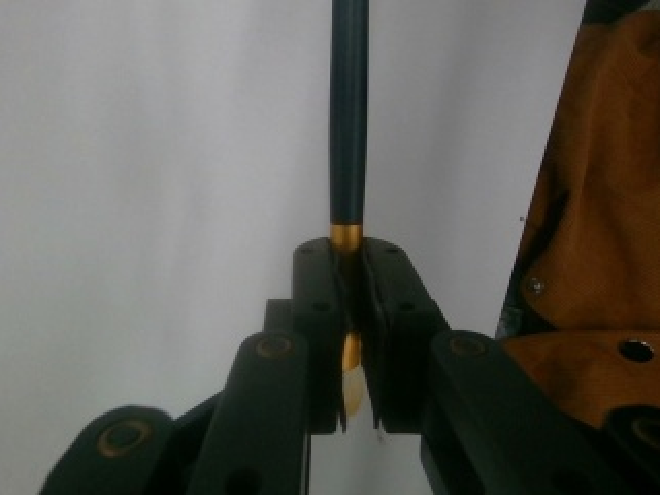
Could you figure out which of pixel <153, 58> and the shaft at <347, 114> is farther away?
pixel <153, 58>
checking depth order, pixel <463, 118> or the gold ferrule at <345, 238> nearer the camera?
gold ferrule at <345, 238>
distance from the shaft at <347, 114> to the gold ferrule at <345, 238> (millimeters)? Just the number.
24
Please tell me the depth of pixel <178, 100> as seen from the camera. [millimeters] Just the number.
169
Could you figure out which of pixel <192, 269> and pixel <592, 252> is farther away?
pixel <592, 252>
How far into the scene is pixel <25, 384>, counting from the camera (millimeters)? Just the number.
159
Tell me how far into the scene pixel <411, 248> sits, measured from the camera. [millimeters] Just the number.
191
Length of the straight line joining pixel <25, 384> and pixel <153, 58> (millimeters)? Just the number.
132
